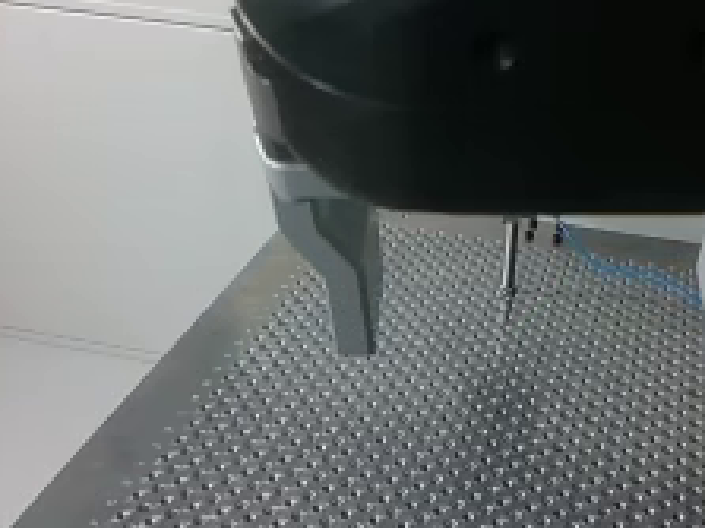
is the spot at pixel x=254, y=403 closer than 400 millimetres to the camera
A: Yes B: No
B

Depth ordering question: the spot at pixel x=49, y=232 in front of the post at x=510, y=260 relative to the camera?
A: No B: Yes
A

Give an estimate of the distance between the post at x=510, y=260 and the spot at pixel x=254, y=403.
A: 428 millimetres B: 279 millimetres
B

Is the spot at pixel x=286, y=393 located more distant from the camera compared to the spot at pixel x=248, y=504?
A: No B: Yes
B

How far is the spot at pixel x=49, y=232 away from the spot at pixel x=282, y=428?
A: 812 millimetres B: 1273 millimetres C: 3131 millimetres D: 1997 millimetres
B

